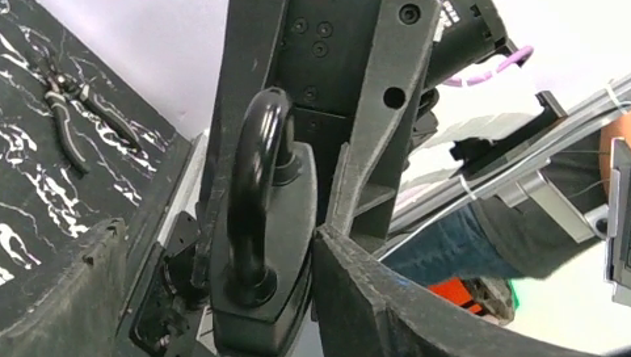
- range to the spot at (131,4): 71.8 cm
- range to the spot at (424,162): 55.9 cm
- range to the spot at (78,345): 9.6 cm
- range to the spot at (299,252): 14.9 cm
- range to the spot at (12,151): 52.0 cm
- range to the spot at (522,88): 52.0 cm
